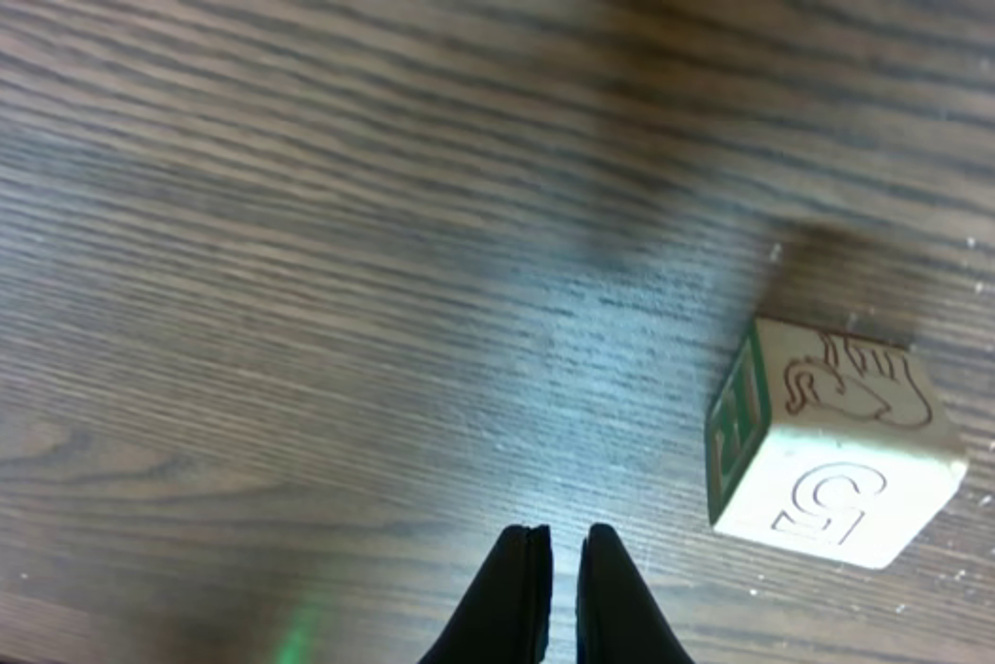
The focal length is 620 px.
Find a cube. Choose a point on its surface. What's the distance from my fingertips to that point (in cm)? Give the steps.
Where the fingertips would meet: at (536, 559), depth ≈ 9.5 cm
Cube: at (837, 462), depth ≈ 9.2 cm
Forward = object depth − fingertip depth = 9.2 − 9.5 = -0.3 cm
Right of the fingertips ≈ 4.5 cm
Down from the fingertips ≈ -1.6 cm
Distance = √(forward² + right² + down²) = √((-0.3)² + 4.5² + (-1.6)²) = 4.8 cm
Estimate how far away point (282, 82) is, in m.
0.104
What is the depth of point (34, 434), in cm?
17.9
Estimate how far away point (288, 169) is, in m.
0.113
